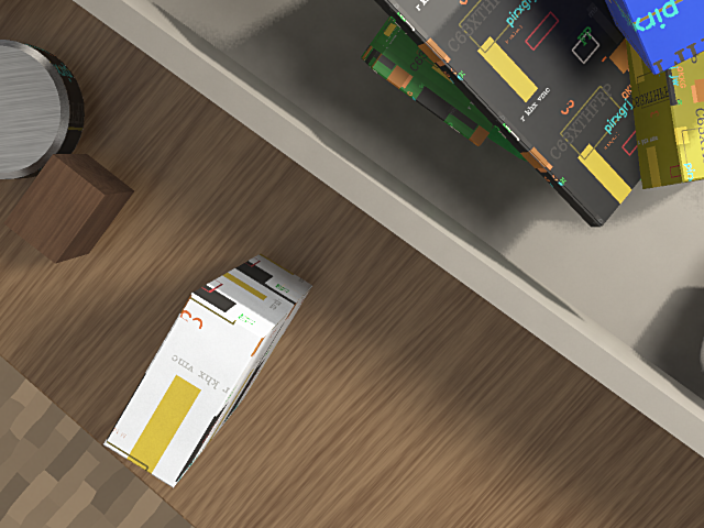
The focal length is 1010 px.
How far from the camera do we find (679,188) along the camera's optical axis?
61.6cm

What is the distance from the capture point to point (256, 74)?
63.0 cm

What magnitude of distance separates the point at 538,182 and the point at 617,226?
0.056 m

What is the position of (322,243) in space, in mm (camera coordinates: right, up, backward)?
(-19, 13, -642)

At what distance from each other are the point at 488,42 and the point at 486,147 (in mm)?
140

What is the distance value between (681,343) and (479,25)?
259 millimetres

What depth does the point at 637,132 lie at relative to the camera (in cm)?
51.5

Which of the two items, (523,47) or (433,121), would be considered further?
(433,121)

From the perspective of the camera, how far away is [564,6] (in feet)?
1.641

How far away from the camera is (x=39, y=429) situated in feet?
5.207

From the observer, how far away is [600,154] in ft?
1.676

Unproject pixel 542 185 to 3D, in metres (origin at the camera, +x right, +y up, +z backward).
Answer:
(0.118, 0.049, -0.622)

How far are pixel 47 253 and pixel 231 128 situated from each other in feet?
0.451

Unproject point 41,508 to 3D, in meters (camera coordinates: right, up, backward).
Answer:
(-0.495, -0.390, -1.602)

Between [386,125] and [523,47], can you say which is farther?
[386,125]

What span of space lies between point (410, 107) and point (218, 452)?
0.844 ft

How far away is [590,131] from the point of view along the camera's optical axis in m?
0.508

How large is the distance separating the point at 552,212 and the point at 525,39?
0.156m

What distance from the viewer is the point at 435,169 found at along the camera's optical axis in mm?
627

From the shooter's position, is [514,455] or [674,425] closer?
[674,425]

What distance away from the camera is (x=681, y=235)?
2.029ft
